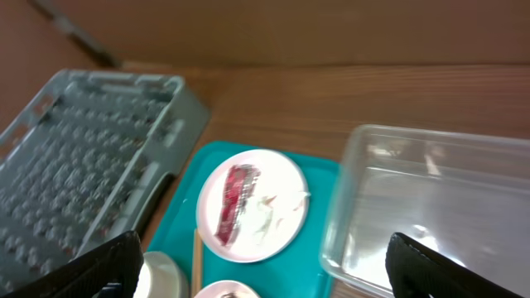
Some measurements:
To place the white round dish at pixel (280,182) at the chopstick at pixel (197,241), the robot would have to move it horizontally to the left in the image.
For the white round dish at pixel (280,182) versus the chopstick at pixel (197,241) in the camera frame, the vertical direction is up.
